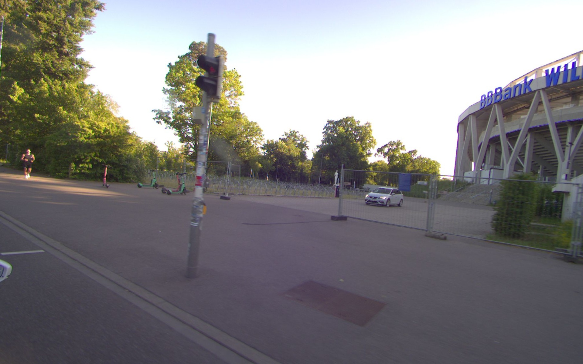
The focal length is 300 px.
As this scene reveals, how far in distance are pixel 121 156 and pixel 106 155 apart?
102 cm

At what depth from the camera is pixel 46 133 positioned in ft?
76.5

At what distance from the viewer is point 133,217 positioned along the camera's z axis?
8.93 meters

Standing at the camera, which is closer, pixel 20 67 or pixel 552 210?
pixel 552 210

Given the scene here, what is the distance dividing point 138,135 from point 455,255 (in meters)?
23.9

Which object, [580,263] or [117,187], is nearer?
[580,263]

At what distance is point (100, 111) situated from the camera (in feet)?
74.5

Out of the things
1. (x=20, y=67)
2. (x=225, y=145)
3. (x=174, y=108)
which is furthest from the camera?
(x=225, y=145)

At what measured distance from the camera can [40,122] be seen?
72.7ft

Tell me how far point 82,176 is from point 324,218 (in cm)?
1671

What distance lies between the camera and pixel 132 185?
20.8 metres

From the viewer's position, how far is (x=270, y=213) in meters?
12.5

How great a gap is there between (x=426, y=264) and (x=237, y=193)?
1847 centimetres

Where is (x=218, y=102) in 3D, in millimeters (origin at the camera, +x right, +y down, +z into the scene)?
(-1037, -1171, 4183)

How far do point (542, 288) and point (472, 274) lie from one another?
3.54 ft

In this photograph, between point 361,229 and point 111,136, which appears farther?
point 111,136

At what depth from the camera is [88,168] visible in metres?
19.4

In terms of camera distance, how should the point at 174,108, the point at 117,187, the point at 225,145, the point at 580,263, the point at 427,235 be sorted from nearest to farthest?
the point at 580,263 → the point at 427,235 → the point at 117,187 → the point at 174,108 → the point at 225,145

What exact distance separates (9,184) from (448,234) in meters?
19.6

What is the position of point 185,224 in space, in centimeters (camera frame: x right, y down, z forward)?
(-309, 96, 863)

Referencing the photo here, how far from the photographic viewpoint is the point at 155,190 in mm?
18574

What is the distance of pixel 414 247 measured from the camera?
8073 mm

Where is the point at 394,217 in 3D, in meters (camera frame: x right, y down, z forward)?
(5.37, 1.36, 15.77)
